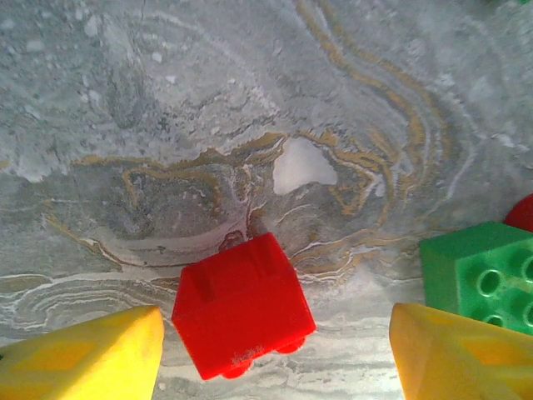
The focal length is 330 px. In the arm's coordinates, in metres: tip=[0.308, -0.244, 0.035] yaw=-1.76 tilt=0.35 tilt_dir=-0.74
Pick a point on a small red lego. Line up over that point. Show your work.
Small red lego: at (243, 306)
Where the gripper would land: (275, 323)
Gap right in the image ≈ -0.009 m
Gap up in the image ≈ 0.011 m
Image right, in the arm's axes = (cos(yaw), sin(yaw)) = (cos(-1.76), sin(-1.76)) = (-0.188, -0.982)
Image up, in the arm's axes = (-sin(yaw), cos(yaw)) = (0.982, -0.188)
Move = gap right · image right + gap up · image up = -0.009 · (-0.188, -0.982) + 0.011 · (0.982, -0.188) = (0.012, 0.007) m
New position = tip + move = (0.308, -0.244) + (0.012, 0.007) = (0.320, -0.237) m
Distance to move = √(0.012² + 0.007²) = 0.014 m
Already lined up (within 0.02 m)? 0.014 < 0.02, so yes
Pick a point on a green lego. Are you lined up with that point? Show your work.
Green lego: at (487, 279)
Where the gripper would land: (275, 323)
Gap right in the image ≈ 0.070 m
Gap up in the image ≈ 0.008 m
Image right, in the arm's axes = (cos(yaw), sin(yaw)) = (cos(-1.76), sin(-1.76)) = (-0.188, -0.982)
Image up, in the arm's axes = (-sin(yaw), cos(yaw)) = (0.982, -0.188)
Move = gap right · image right + gap up · image up = 0.070 · (-0.188, -0.982) + 0.008 · (0.982, -0.188) = (-0.005, -0.070) m
New position = tip + move = (0.308, -0.244) + (-0.005, -0.070) = (0.303, -0.314) m
Distance to move = √((-0.005)² + (-0.070)²) = 0.070 m
Lined up (within 0.02 m)? 0.070 ≥ 0.02, so no
